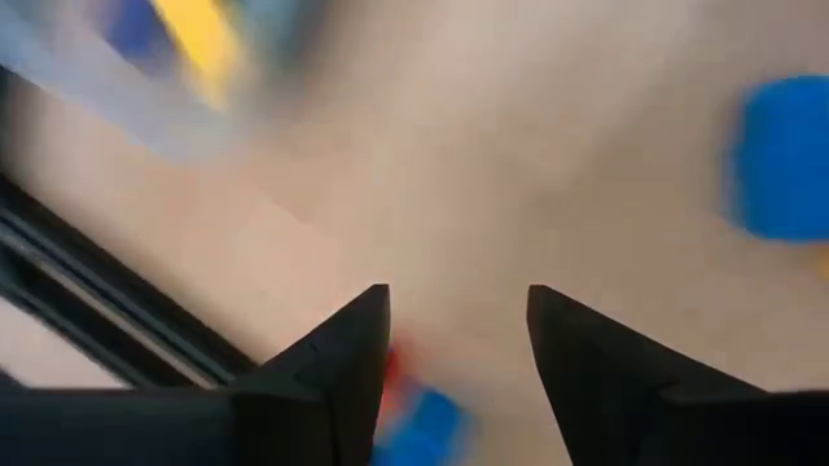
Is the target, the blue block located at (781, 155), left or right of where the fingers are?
Pretty sure it's right.
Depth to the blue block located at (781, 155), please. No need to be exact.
Its depth is about 15 centimeters.
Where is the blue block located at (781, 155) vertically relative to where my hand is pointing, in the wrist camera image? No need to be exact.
The blue block located at (781, 155) is 3 centimeters up.
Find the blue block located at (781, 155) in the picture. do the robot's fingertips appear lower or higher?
In the picture, the robot's fingertips appear lower than the blue block located at (781, 155).
